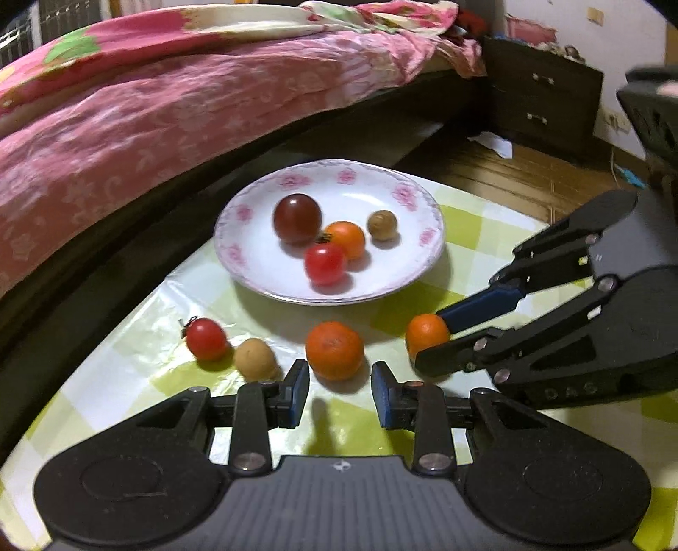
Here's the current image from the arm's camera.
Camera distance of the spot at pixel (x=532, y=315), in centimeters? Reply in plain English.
The estimated depth of the spot at pixel (x=532, y=315) from the camera is 21.0 centimeters.
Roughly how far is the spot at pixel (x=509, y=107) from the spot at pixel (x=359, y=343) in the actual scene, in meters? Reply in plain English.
Measured point to point, the spot at pixel (x=509, y=107) and the spot at pixel (x=359, y=343) are 1.436 meters apart.
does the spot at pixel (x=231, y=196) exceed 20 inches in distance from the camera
Nope.
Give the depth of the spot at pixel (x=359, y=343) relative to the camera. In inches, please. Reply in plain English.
Relative to the camera, the spot at pixel (x=359, y=343) sits at a depth of 6.9 inches.
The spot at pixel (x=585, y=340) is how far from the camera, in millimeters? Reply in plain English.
The spot at pixel (x=585, y=340) lies at roughly 81 millimeters from the camera.
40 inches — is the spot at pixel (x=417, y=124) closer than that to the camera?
Yep.
